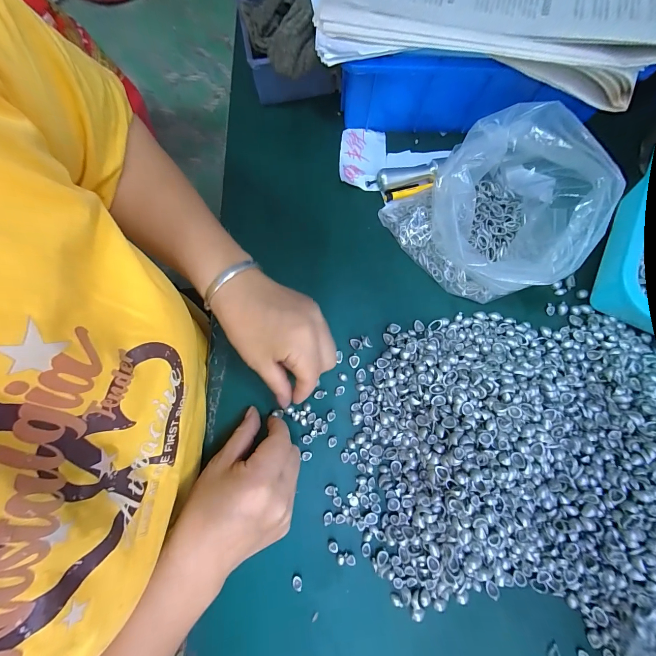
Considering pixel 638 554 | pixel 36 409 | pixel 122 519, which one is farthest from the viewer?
pixel 638 554

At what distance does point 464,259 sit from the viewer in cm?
30.7

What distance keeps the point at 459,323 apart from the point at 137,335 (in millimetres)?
280

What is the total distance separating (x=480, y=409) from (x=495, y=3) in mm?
336

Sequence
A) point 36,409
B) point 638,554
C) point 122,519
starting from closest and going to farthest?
1. point 36,409
2. point 122,519
3. point 638,554

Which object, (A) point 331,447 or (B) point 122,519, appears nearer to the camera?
(B) point 122,519

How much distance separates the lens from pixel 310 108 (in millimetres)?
366

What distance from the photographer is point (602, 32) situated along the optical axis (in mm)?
229

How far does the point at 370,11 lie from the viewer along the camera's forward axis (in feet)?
0.86

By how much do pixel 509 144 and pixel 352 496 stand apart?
360mm

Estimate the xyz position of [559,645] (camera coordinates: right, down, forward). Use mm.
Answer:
(199, 272, 265)

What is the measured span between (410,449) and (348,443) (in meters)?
0.06

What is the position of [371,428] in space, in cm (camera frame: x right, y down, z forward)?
(4.2, 9.5, 29.2)

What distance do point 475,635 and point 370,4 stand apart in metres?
0.55

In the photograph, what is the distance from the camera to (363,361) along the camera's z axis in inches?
12.08

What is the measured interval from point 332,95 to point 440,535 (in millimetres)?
473

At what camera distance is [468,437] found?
0.26 m

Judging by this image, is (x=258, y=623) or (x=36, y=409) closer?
(x=36, y=409)

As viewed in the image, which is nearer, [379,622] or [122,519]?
[122,519]

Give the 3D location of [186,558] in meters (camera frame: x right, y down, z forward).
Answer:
(-0.095, 0.154, 0.207)

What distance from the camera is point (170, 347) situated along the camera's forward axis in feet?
0.62

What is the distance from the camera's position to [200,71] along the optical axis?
4.278 feet

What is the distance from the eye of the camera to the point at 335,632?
0.26 meters
